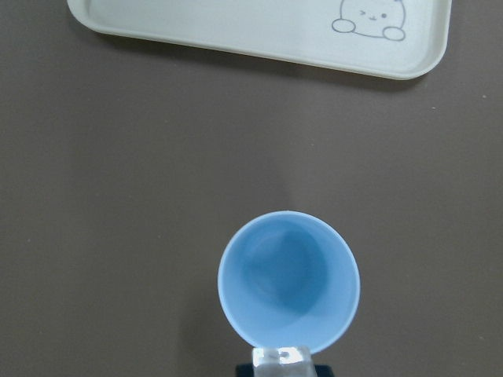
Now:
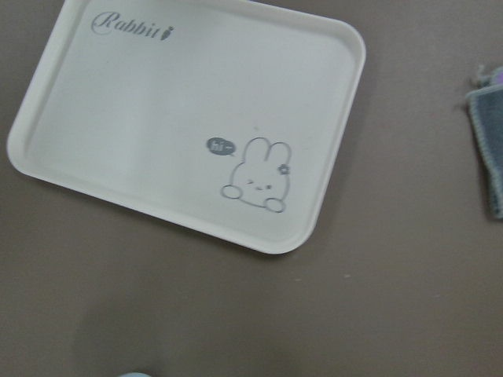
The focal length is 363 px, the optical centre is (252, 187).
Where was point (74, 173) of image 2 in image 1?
[152, 26]
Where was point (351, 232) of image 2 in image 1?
[480, 52]
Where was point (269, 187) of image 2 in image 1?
[384, 16]
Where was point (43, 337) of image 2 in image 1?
[148, 213]
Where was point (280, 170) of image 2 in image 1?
out of view
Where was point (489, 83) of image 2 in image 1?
out of view
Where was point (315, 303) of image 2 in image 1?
[455, 130]
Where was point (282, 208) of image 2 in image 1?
[403, 36]
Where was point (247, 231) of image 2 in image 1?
[368, 64]
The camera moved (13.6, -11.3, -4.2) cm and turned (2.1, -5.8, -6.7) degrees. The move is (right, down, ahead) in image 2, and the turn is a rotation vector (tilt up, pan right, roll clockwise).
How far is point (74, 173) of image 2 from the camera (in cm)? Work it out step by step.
Same point in image 1: (152, 26)
Lens distortion: small
With the camera's turn undone = (152, 26) rotated by (-2.1, 5.8, 6.7) degrees = (210, 37)
Parallax in x = 210 - 74 = 136 px
Pixels from centre = 210 - 252 = -42 px
Depth = (focal length × move right - pixels from centre × move ahead) / parallax = (363 × 13.6 - (-42) × (-4.2)) / 136 = (4936.8 - 176.4) / 136 = 4760.4 / 136 = 35.0 cm
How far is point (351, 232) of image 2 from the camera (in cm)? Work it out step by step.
Same point in image 1: (480, 52)
Lens distortion: small
With the camera's turn undone = (480, 52) rotated by (-2.1, 5.8, 6.7) degrees = (546, 89)
Parallax in x = 546 - 351 = 195 px
Pixels from centre = 546 - 252 = 294 px
Depth = (focal length × move right - pixels from centre × move ahead) / parallax = (363 × 13.6 - 294 × (-4.2)) / 195 = (4936.8 - (-1234.8)) / 195 = 6171.6 / 195 = 31.6 cm
